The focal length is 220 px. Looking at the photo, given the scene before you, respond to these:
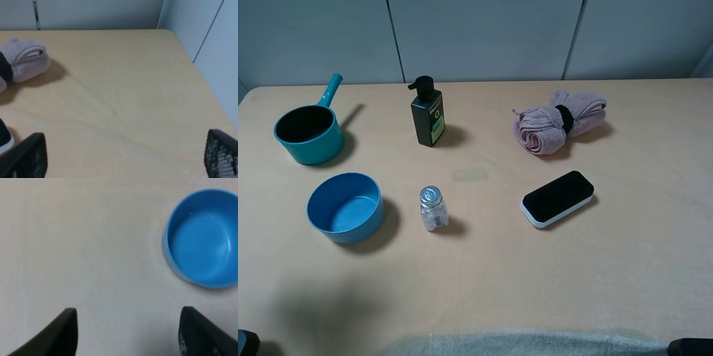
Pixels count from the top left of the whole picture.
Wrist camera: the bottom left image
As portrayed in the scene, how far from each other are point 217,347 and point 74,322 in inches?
2.62

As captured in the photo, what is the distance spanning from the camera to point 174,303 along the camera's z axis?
30.7cm

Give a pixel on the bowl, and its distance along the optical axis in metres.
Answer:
[202, 237], 0.310 metres

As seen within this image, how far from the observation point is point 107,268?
30.6cm

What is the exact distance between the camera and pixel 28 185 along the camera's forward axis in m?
0.309

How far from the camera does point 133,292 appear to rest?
30.6 centimetres

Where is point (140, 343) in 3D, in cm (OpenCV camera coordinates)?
(2.5, 10.0, 30.2)

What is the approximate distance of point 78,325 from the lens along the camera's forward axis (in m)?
0.300

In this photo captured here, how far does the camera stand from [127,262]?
0.308 meters

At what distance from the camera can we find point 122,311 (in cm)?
30.4

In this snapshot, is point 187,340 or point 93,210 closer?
point 187,340

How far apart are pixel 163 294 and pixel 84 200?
16.9cm

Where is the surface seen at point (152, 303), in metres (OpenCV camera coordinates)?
(0.042, 0.048, 0.306)

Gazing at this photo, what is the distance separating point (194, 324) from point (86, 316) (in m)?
0.218

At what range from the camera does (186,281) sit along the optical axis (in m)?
0.309

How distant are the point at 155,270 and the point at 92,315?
0.105 meters

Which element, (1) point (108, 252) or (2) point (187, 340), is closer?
(2) point (187, 340)

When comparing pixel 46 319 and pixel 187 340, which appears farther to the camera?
pixel 46 319
